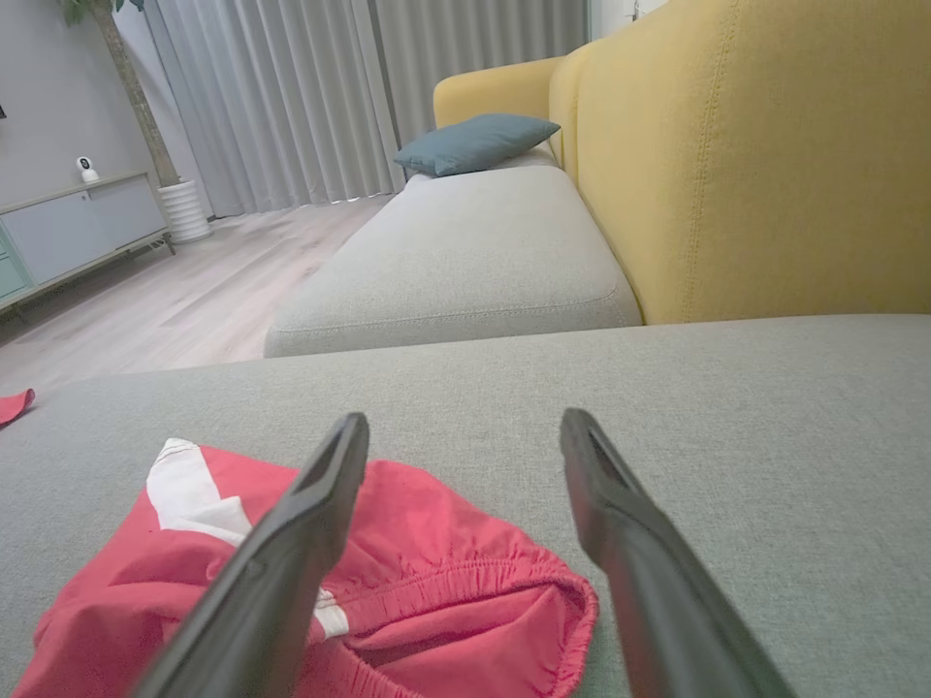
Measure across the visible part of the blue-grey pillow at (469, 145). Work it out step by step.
Physical size ≈ 51.6 cm
Endpoints: (407, 167), (545, 120)
Apparent size = √((545 − 407)² + (167 − 120)²) = 146 px
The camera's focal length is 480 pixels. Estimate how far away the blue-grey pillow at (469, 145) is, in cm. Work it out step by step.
Distance from the camera = focal length × physical size / apparent size = 480 × 51.6 / 146 = 169.6 cm
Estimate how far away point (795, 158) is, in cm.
45.5
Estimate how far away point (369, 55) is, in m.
3.263
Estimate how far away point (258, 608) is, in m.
0.066
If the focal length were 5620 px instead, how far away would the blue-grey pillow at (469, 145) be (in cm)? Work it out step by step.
Distance from the camera = focal length × physical size / apparent size = 5620 × 51.6 / 146 = 1986.2 cm
